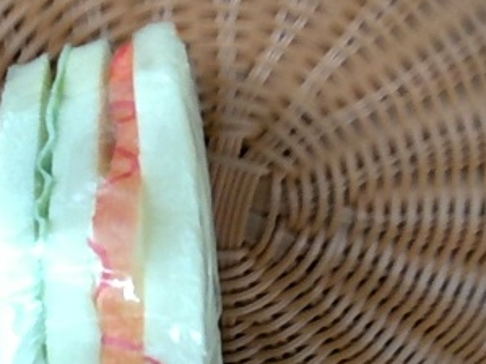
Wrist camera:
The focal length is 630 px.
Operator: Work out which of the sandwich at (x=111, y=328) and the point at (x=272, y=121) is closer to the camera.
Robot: the sandwich at (x=111, y=328)
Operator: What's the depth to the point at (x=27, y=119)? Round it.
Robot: approximately 15 centimeters
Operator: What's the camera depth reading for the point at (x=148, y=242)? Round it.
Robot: approximately 13 centimeters
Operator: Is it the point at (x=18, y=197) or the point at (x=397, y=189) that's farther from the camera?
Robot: the point at (x=397, y=189)
